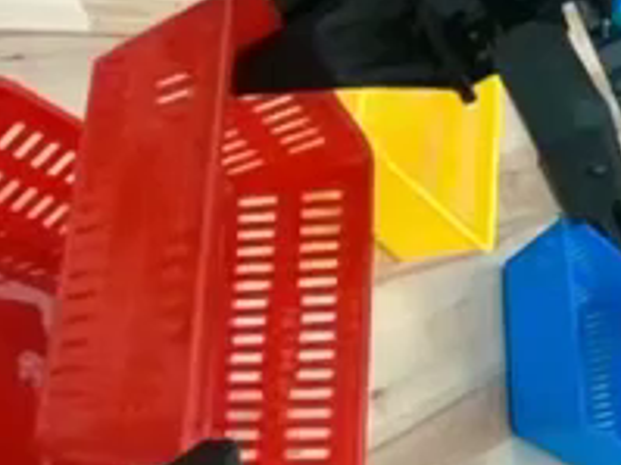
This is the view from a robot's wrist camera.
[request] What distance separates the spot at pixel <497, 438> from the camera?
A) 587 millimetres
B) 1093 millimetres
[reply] A)
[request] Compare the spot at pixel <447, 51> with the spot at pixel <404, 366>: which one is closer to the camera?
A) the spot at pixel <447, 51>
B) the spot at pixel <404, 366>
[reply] A)
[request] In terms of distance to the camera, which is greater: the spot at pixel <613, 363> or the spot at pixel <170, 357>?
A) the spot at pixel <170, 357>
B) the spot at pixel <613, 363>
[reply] B)
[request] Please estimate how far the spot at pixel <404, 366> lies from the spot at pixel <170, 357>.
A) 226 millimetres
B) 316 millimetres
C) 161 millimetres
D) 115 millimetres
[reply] B)
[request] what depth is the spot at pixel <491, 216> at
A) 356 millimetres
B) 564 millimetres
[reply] B)
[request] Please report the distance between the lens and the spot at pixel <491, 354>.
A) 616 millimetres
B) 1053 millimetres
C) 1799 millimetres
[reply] A)
